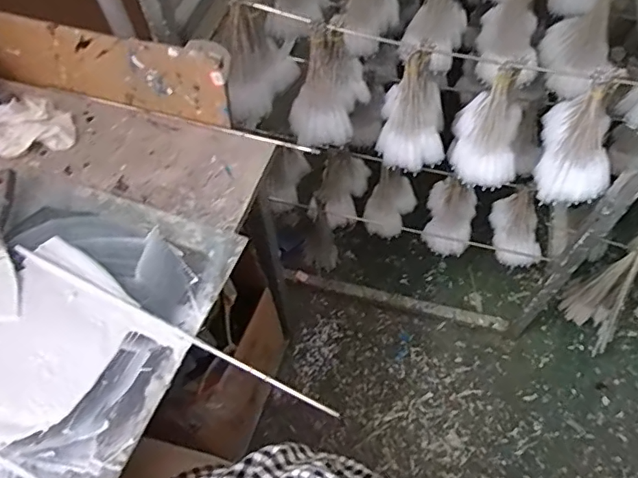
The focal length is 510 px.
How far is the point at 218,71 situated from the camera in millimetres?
685

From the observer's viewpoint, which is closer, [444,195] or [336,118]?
[336,118]

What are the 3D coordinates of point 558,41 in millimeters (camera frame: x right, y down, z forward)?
(461, -380, 968)

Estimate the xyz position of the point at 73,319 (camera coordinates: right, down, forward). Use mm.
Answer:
(-275, 91, 589)

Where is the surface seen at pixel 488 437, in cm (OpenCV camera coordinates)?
(38.9, 45.6, 116.1)

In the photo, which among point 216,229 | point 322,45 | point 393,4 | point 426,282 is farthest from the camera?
point 426,282

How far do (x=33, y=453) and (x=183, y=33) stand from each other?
607mm

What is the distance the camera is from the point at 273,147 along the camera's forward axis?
2.414 ft

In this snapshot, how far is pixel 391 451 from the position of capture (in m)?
1.146

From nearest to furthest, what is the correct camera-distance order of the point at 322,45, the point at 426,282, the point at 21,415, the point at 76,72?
1. the point at 21,415
2. the point at 76,72
3. the point at 322,45
4. the point at 426,282

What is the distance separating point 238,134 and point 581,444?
102.1 centimetres

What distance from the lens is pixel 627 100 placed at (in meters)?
0.849

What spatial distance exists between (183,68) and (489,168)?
1.641 ft

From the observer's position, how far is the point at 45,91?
78.2cm

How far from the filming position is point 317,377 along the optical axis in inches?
48.94

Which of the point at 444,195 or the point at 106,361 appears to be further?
the point at 444,195

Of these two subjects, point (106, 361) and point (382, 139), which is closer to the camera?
point (106, 361)

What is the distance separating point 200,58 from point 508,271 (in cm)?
101.1

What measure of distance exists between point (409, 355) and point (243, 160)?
0.746 meters

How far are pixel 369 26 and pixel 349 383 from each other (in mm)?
800

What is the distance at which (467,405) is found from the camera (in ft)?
3.936

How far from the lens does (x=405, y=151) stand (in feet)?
2.866

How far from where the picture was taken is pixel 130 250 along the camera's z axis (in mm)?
637
